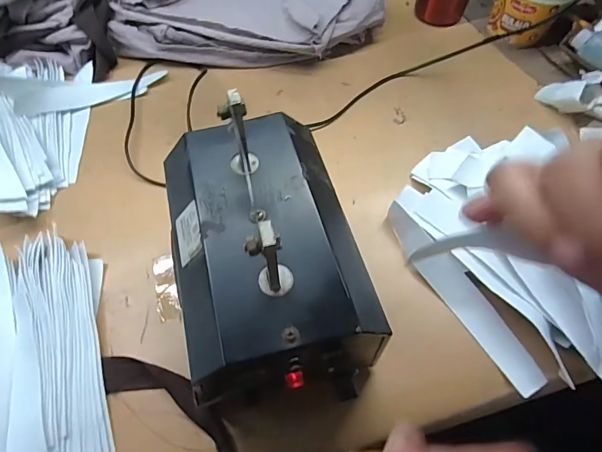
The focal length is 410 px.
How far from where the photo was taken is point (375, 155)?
19.86 inches

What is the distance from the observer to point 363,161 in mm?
500

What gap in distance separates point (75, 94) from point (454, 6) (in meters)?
0.557

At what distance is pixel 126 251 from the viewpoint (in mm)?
432

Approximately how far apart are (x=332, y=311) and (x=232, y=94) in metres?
0.146

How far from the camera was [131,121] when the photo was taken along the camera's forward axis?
0.510 meters

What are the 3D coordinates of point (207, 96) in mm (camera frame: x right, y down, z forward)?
(-122, -169, 507)

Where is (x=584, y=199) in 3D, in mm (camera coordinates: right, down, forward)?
(89, -9, 139)

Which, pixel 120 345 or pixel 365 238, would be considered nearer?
pixel 120 345

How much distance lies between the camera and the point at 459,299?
412 millimetres

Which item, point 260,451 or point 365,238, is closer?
point 260,451

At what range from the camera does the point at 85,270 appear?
40.3 centimetres

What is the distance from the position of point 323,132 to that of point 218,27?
21.7 centimetres

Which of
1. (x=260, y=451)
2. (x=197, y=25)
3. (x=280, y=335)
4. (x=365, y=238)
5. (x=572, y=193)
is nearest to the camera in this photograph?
(x=572, y=193)

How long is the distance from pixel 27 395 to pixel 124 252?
0.157 metres

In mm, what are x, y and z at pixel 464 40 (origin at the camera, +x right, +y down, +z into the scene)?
(233, -270, 601)

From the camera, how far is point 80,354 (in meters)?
0.372

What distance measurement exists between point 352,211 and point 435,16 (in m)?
0.366

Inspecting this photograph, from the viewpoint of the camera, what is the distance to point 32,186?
0.441m

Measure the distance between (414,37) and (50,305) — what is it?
596 mm

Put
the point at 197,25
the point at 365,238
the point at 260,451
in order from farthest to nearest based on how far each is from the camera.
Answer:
the point at 197,25, the point at 365,238, the point at 260,451

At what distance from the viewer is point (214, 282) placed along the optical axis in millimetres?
256

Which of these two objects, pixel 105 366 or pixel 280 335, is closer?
pixel 280 335
